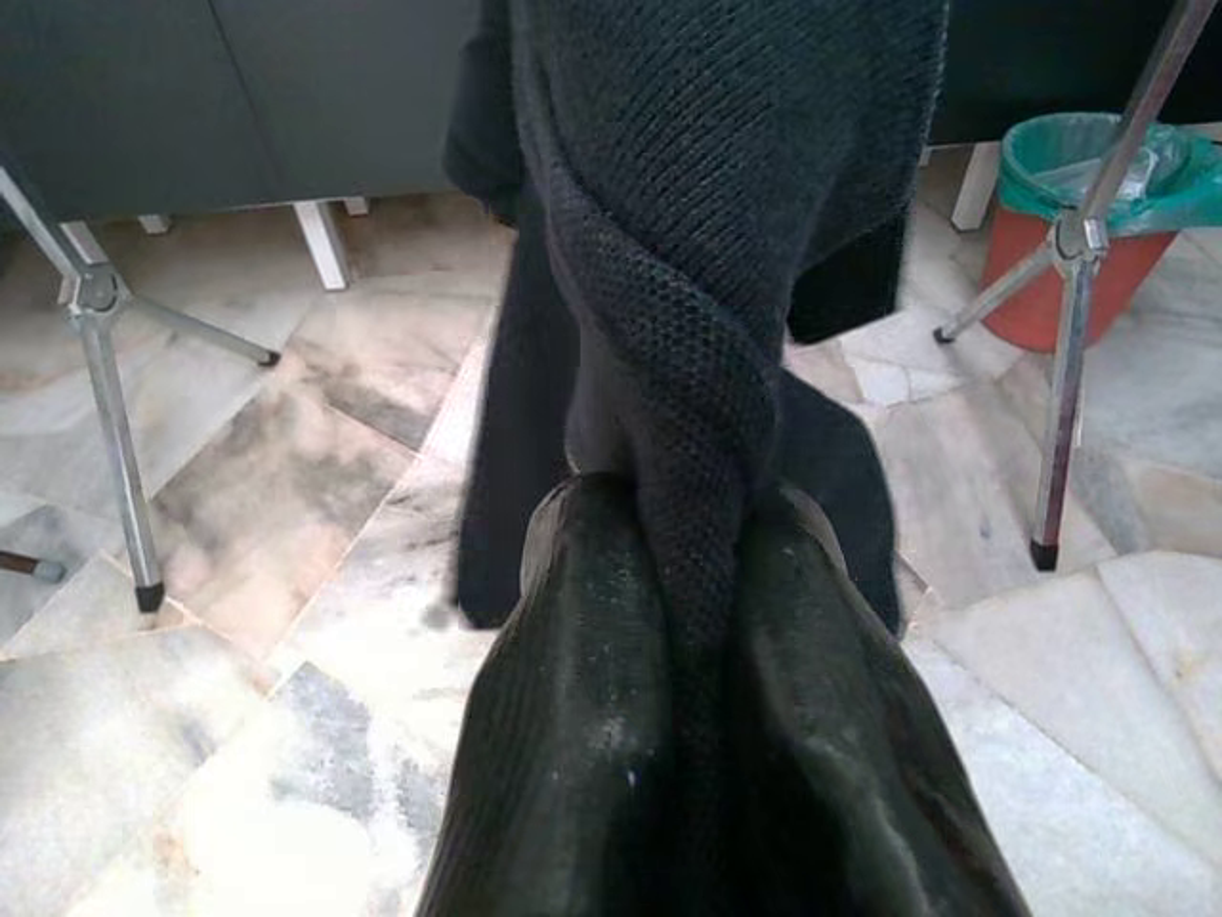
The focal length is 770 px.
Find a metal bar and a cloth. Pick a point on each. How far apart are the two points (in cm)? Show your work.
Metal bar: at (1079, 285), depth ≈ 79.0 cm
Cloth: at (715, 148), depth ≈ 6.3 cm
Gap in the image plane ≈ 48.9 cm
Depth gap = 79.0 − 6.3 = 72.7 cm
Total distance = √(gap in the image plane² + depth gap²) = √(48.9² + 72.7²) = 87.6 cm
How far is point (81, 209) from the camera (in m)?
1.048
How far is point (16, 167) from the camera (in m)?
0.736
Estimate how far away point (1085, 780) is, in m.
0.724
